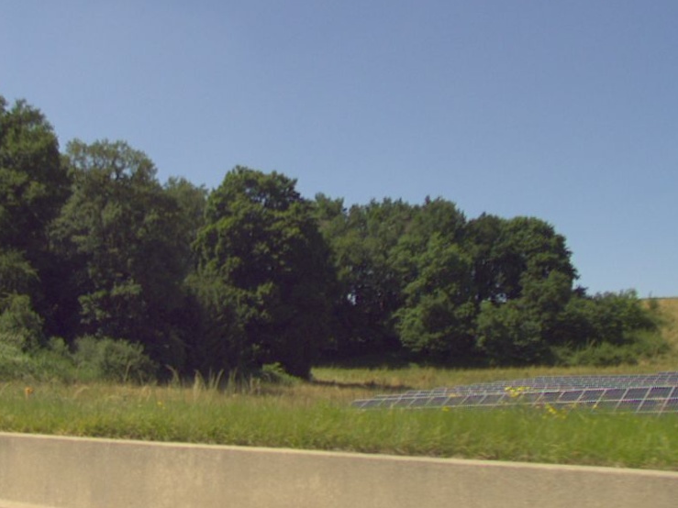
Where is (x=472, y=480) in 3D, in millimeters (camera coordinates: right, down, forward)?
(797, 1337, 5737)

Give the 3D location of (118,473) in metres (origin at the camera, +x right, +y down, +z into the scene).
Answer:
(-1.75, 1.71, 7.10)

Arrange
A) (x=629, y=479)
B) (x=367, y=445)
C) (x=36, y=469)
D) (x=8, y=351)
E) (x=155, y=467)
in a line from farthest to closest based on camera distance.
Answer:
1. (x=8, y=351)
2. (x=36, y=469)
3. (x=155, y=467)
4. (x=367, y=445)
5. (x=629, y=479)

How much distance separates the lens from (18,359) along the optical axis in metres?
70.7

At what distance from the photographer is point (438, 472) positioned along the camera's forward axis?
5.88 meters

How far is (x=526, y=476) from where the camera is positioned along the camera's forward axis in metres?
5.57

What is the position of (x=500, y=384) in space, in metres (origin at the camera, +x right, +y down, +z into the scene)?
(1.24, 1.02, 7.60)

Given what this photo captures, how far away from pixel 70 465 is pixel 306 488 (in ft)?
7.72

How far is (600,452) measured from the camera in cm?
577

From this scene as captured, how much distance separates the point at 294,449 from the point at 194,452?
0.89 meters

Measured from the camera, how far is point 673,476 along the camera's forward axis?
17.2ft

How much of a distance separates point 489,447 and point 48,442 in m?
3.83

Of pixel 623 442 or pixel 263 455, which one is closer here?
pixel 623 442

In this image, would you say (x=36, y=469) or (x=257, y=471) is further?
(x=36, y=469)

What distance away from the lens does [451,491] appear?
5.83 m

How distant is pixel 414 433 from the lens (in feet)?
20.8

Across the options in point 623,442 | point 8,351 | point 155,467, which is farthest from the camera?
point 8,351

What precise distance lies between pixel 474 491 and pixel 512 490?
0.24 meters

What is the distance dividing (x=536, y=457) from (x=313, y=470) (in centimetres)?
144

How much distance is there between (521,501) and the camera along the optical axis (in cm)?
559

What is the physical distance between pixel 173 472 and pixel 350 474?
1.55 meters

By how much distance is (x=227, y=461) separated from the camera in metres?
6.65

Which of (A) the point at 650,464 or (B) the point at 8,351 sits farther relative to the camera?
(B) the point at 8,351
